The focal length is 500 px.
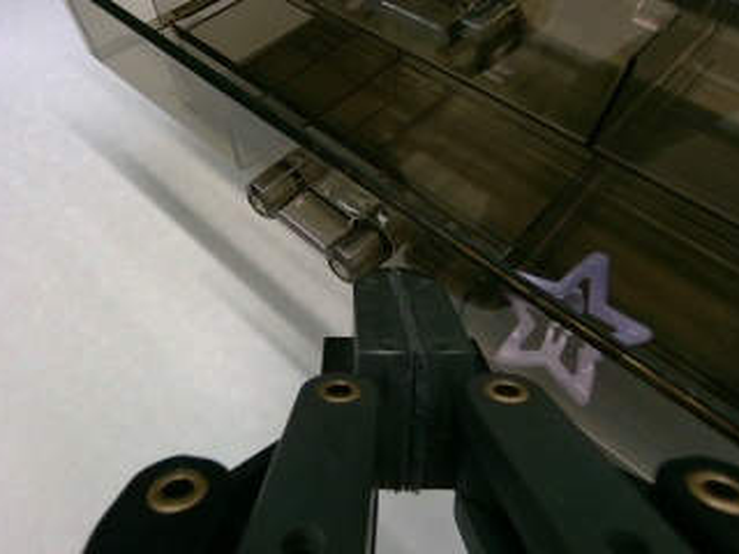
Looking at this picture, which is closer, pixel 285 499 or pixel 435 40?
pixel 285 499

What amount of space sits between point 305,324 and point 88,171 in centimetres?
10.8

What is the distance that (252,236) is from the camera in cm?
17.0

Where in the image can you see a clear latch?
(324, 220)

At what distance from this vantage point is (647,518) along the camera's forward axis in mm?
48

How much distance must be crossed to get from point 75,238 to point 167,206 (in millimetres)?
33

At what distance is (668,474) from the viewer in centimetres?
5.6

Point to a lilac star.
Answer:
(566,335)

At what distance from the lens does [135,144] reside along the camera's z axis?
193mm

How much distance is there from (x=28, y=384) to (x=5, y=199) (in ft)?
0.26

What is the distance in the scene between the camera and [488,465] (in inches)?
2.41

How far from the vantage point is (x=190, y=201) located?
0.18 m

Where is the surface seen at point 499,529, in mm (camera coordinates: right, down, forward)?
(16, 32, 63)

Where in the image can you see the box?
(555, 137)

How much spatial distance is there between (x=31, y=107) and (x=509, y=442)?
234 mm

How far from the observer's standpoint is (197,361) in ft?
0.48

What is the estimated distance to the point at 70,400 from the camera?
140 mm

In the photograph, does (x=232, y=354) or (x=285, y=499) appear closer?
(x=285, y=499)

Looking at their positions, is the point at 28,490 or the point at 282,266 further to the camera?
the point at 282,266

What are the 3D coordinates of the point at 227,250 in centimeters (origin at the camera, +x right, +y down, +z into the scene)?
(-4.8, -0.9, 16.7)
